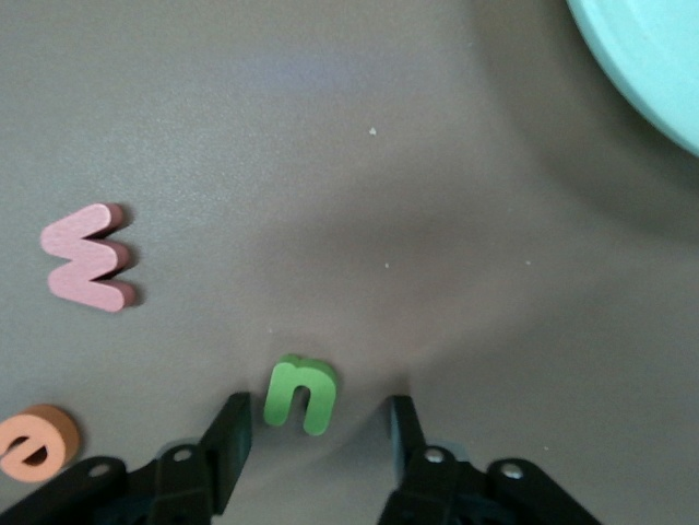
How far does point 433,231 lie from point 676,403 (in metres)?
0.111

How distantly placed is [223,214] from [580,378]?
0.458 feet

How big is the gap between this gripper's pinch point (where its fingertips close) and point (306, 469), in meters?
0.019

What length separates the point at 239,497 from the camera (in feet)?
0.522

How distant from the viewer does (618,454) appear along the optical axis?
156 millimetres

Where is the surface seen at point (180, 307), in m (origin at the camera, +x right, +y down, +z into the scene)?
(-0.060, 0.015, 0.148)

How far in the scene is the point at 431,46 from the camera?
135mm

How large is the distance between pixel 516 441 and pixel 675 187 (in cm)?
10.4

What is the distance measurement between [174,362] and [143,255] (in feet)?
0.130

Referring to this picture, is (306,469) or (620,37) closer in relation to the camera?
(620,37)

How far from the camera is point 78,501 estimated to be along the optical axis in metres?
0.096

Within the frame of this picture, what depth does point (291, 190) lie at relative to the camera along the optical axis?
0.467 feet

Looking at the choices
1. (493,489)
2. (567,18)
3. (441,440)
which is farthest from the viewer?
(441,440)

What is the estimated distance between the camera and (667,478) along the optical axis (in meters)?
0.158

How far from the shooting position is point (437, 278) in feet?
0.481

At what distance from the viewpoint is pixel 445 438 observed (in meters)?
0.155

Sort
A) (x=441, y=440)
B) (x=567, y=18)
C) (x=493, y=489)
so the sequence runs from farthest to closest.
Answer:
(x=441, y=440) → (x=567, y=18) → (x=493, y=489)

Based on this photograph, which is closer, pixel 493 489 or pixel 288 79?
pixel 493 489

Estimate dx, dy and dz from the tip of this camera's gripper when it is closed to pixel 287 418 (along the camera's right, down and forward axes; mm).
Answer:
(-13, -3, -10)

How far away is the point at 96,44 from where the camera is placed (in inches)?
5.33

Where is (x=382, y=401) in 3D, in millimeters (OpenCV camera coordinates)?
(11, 50, 153)

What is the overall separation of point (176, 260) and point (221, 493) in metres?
0.075

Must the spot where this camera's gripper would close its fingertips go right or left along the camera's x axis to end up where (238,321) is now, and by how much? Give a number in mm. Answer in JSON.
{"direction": "left", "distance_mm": 29}

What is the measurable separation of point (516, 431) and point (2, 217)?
197 millimetres

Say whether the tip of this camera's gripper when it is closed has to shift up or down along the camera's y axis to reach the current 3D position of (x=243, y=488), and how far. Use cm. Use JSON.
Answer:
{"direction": "down", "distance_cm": 2.5}

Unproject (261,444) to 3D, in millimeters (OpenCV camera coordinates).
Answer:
(-34, 67, 156)
